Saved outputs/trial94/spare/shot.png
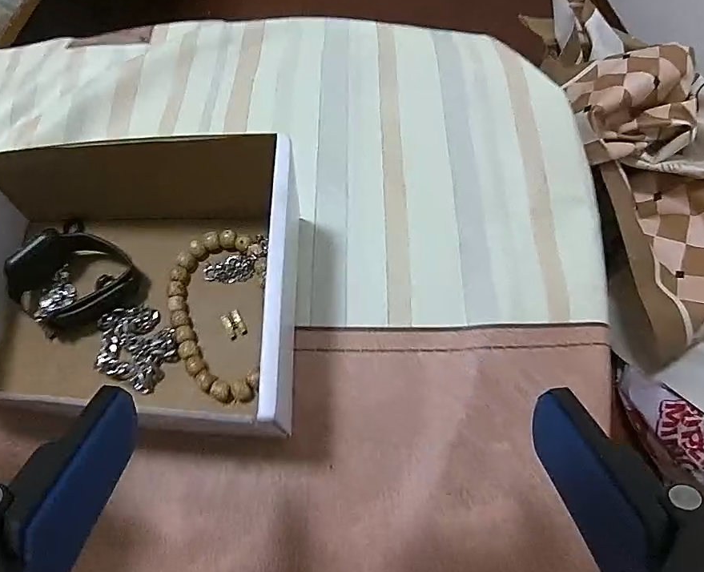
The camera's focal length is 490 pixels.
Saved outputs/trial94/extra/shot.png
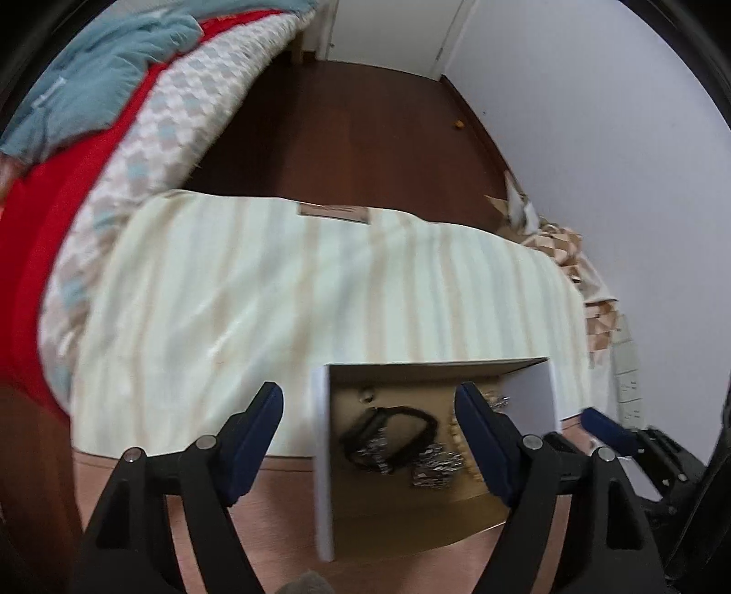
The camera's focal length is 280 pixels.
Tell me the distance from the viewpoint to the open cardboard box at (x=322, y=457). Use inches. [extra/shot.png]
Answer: Around 5.1 inches.
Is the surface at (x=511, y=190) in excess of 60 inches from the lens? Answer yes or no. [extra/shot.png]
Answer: no
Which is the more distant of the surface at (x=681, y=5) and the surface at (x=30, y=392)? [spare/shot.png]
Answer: The surface at (x=681, y=5), I'd say.
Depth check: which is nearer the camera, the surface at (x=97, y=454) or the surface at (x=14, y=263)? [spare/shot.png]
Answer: The surface at (x=97, y=454), it seems.
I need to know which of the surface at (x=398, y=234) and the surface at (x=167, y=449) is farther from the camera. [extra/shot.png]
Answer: I think the surface at (x=398, y=234).
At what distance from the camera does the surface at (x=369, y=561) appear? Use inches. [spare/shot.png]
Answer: Looks like 7.8 inches.
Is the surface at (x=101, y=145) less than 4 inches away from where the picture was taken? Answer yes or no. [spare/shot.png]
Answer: no
